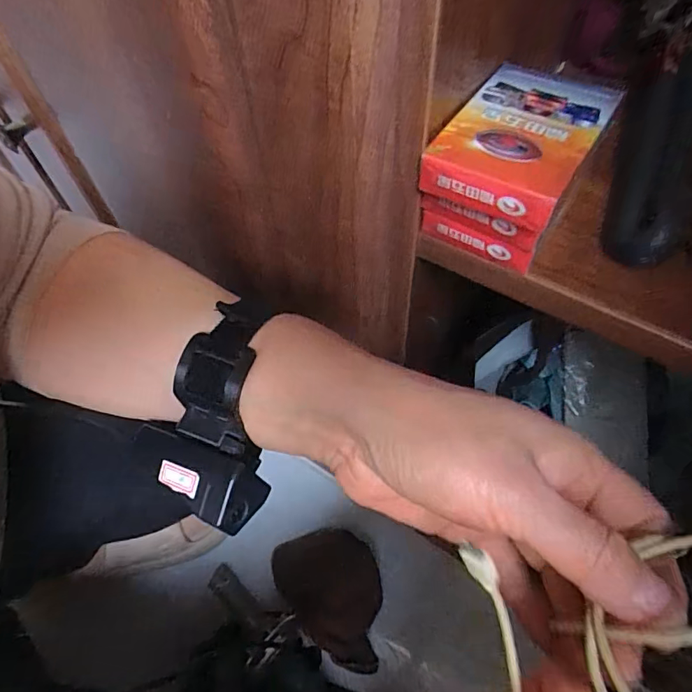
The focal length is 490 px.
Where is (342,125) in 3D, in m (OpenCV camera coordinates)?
(-0.001, -0.089, 0.197)

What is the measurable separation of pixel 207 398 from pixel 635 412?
39.5cm

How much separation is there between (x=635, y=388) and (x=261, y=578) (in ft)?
1.569

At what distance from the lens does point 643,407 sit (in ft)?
1.459

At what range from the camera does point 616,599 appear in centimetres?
16.8

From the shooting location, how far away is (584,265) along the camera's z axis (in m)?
0.247

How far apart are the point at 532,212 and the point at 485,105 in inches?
2.60

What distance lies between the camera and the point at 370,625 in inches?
21.52

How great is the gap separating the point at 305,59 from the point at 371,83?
2.8 cm

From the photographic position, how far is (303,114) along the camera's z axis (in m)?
0.206

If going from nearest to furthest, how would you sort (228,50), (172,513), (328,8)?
1. (328,8)
2. (228,50)
3. (172,513)

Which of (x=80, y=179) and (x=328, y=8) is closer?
(x=328, y=8)

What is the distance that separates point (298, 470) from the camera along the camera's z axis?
67.6 cm

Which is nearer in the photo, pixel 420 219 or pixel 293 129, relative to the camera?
pixel 293 129

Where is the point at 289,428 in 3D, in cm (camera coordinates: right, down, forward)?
(-2.5, 3.7, 22.0)

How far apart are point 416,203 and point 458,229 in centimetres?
2.6

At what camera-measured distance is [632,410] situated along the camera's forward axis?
449 millimetres

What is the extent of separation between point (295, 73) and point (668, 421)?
424 millimetres

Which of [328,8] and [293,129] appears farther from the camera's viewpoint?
[293,129]

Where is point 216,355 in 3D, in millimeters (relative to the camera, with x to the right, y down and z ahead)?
(-60, 4, 227)

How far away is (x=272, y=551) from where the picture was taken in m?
0.635

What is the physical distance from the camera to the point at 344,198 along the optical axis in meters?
0.232

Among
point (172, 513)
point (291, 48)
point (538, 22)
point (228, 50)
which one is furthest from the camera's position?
point (172, 513)
